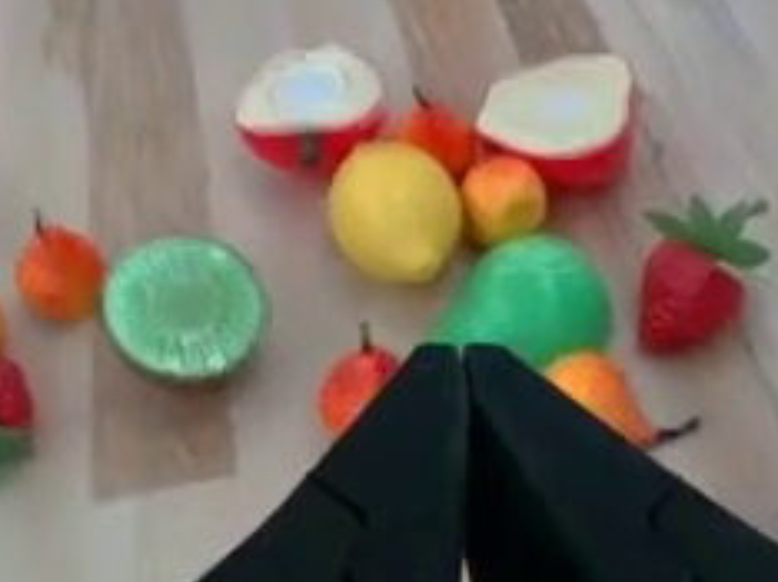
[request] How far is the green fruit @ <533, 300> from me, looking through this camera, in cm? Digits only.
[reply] 33.5
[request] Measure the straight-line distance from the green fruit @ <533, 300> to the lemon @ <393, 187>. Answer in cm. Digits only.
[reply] 5.7
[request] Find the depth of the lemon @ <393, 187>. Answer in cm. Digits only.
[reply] 35.0
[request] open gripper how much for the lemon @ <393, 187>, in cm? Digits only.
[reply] 4.2
